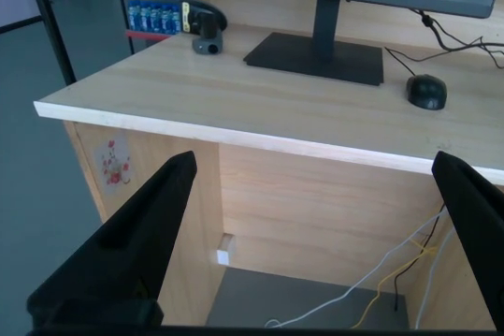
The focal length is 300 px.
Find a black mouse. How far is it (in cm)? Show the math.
Position in the image: (426, 87)
Opposite edges: (407, 92), (446, 92)
Size in pixels = 446 - 407 = 39 px
Actual size ≈ 5.2 cm
Distance from the camera = focal length × actual size / size in pixels = 300 × 5.2 / 39 = 40.0 cm
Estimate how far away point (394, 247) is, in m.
1.03
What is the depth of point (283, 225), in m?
1.04
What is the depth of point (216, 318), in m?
1.06
